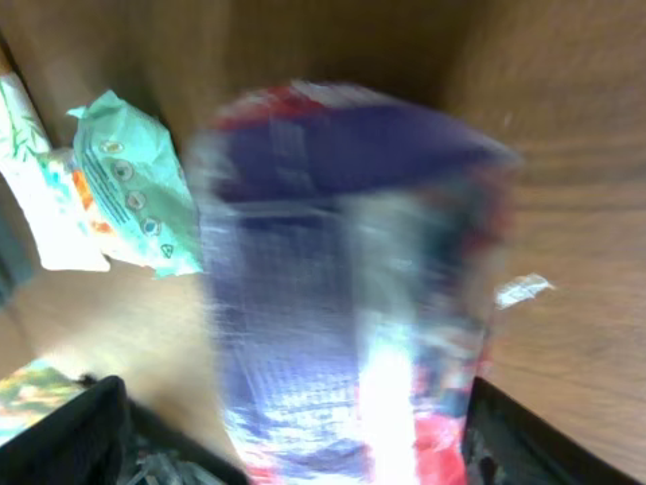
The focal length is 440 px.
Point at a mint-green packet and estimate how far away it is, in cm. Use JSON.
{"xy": [123, 143], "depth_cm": 23.8}
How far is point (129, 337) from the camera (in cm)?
50.0
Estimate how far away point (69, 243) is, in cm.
40.6
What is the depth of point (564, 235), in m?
0.145
